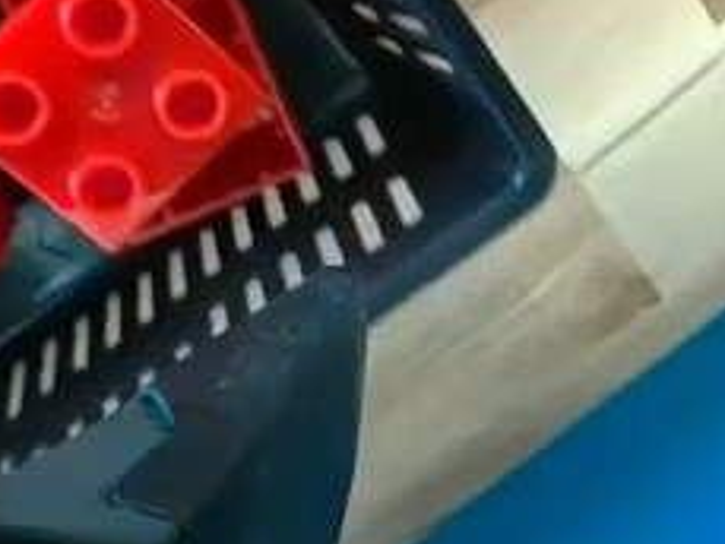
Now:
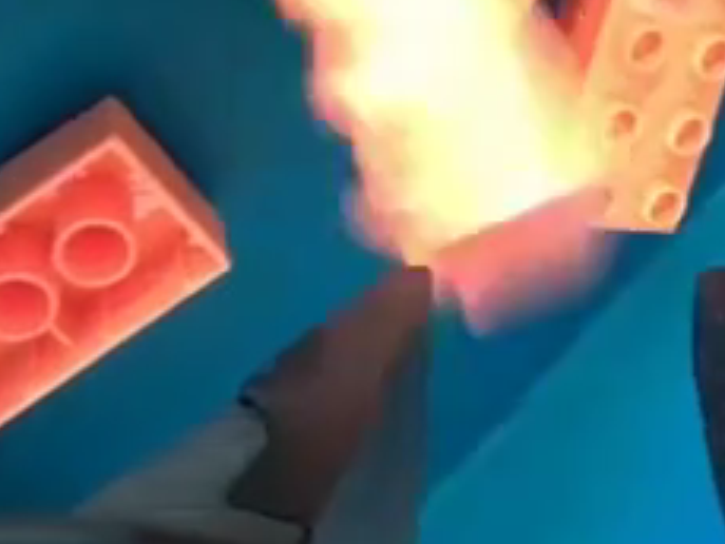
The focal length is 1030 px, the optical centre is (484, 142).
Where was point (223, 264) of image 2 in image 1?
out of view
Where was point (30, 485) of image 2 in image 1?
out of view
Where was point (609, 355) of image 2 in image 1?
out of view
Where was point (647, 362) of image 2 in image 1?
out of view
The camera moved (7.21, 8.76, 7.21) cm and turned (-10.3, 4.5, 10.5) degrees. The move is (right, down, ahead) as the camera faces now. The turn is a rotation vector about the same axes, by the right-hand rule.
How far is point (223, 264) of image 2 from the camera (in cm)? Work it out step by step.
Same point in image 1: out of view, so can't triangulate
Estimated depth ≈ 17.9 cm
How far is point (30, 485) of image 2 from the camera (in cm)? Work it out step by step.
Same point in image 1: out of view, so can't triangulate
Estimated depth ≈ 21.3 cm
